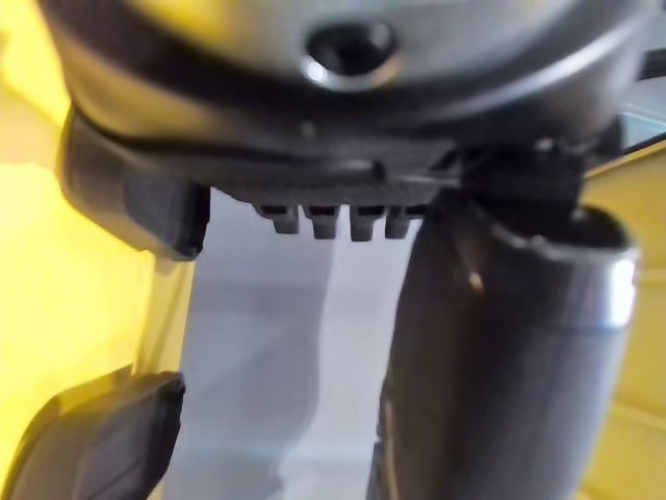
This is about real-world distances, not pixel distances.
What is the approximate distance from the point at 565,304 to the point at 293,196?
0.057 metres

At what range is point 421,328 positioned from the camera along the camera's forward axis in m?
0.061

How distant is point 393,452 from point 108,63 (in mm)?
88

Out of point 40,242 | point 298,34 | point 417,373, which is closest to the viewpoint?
point 298,34

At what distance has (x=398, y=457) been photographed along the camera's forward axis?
70mm

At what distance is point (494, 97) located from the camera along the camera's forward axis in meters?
0.044

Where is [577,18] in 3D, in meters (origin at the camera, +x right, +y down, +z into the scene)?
(0.030, -0.033, 0.040)

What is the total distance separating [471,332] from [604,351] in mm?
18

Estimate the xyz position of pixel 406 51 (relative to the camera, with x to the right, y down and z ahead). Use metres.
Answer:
(0.008, -0.030, 0.042)

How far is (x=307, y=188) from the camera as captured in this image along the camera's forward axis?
0.221 ft

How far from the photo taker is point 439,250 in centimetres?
5.6

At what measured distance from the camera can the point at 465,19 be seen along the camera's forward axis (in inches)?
1.60

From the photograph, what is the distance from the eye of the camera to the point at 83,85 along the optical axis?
4.5 cm

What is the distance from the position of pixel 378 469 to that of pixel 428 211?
0.074m

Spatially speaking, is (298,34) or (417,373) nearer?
(298,34)

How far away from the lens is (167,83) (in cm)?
4.4

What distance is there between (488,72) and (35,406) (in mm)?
285

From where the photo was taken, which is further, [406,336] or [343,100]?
[406,336]

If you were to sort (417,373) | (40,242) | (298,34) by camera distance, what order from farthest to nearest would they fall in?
(40,242) → (417,373) → (298,34)

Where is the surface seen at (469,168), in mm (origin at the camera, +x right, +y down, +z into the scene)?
(21, -18, 54)

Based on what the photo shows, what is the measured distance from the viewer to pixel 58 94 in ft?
0.641
